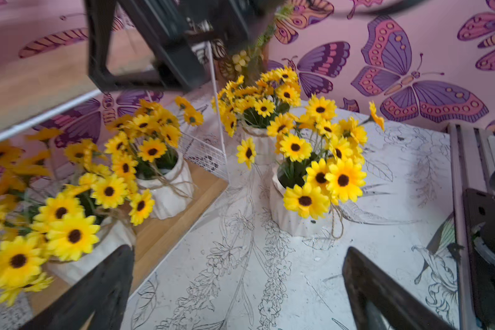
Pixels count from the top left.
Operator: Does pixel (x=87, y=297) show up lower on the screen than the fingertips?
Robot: Yes
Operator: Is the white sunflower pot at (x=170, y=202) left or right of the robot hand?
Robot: Left
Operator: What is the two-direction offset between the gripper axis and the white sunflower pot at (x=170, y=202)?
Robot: Left by 108 mm; down by 145 mm
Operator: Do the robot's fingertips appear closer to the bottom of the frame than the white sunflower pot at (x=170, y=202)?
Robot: Yes
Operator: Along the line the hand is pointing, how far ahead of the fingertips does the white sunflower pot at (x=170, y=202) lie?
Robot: Roughly 189 mm
